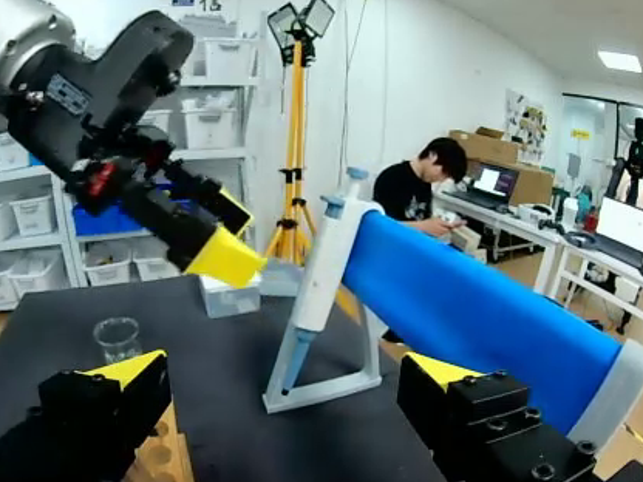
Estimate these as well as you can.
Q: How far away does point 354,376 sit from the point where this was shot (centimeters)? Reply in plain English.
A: Point 354,376 is at a depth of 42.7 cm.
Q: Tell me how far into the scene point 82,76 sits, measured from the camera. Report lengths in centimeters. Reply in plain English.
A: Point 82,76 has a depth from the camera of 12.2 cm.
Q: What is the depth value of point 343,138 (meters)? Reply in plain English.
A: Along the camera's viewing axis, point 343,138 is 2.580 m out.
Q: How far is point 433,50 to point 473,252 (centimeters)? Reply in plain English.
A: In the real scene, point 433,50 and point 473,252 are separated by 198.3 cm, point to point.
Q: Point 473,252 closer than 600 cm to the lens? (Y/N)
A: Y.
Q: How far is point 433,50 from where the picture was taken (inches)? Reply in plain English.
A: Measured from the camera, point 433,50 is 106.6 in away.
